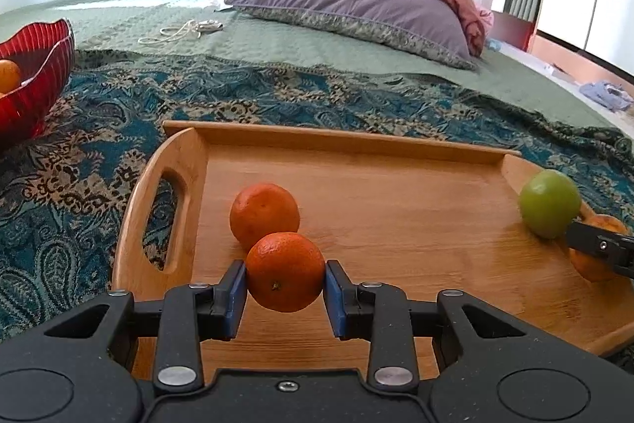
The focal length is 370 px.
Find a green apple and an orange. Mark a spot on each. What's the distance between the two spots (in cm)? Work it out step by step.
Green apple: pixel (549, 201), depth: about 23.9 cm
Orange: pixel (285, 266), depth: about 13.3 cm
Difference across the image: about 20.9 cm
Depth difference = 23.9 - 13.3 = 10.6 cm
Distance = sqrt(difference across the image^2 + depth difference^2) = sqrt(20.9^2 + 10.6^2) = 23.4 cm
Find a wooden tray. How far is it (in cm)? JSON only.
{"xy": [425, 217], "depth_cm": 26.7}
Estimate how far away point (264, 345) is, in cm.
16.7
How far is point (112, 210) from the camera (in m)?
0.236
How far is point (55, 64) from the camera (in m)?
0.280
